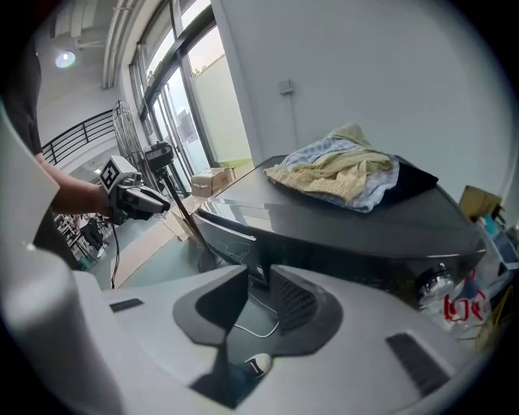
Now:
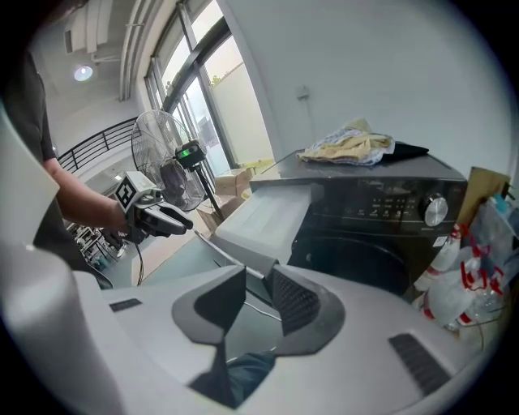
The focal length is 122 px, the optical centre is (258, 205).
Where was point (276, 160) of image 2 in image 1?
[254, 164]
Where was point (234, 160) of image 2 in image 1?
[214, 158]
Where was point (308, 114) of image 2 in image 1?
[292, 113]
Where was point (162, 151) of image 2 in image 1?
[142, 143]
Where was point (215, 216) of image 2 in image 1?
[186, 223]
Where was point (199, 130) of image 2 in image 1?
[178, 123]
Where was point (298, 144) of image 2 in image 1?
[279, 147]
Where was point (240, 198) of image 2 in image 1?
hidden
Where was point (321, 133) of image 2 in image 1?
[305, 136]
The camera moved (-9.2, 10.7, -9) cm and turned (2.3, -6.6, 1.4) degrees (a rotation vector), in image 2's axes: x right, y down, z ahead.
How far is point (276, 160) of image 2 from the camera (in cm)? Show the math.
Same point in image 1: (254, 164)
Lens distortion: small
With the camera's turn undone = (254, 164) rotated by (-2.3, 6.6, -1.4) degrees = (267, 169)
Parallax in x = 267 - 276 = -9 px, too small to triangulate
Depth ≈ 109.1 cm
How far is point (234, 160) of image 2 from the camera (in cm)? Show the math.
Same point in image 1: (214, 158)
Lens distortion: small
With the camera's turn undone = (214, 158) rotated by (-2.3, 6.6, -1.4) degrees = (229, 166)
Parallax in y = 166 - 160 = 6 px, too small to triangulate
Depth ≈ 189.1 cm
